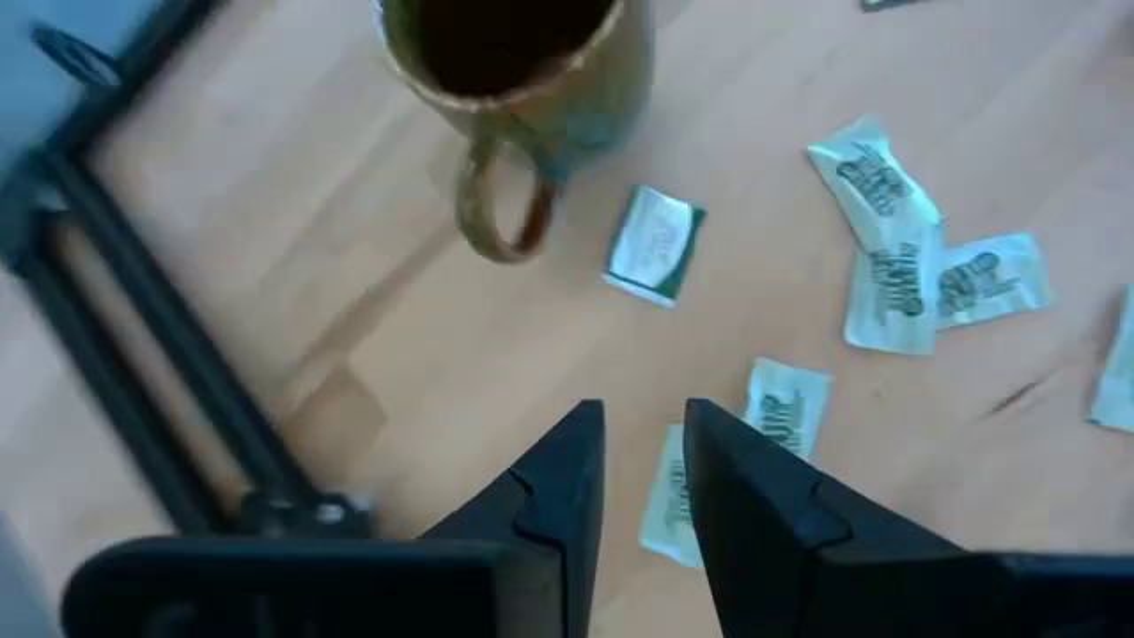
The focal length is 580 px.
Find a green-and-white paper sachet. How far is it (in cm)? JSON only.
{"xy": [994, 284], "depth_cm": 24.9}
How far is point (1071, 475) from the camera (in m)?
0.236
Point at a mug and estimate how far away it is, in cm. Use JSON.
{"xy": [537, 98], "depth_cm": 18.9}
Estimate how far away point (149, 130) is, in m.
0.382
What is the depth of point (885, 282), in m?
0.259
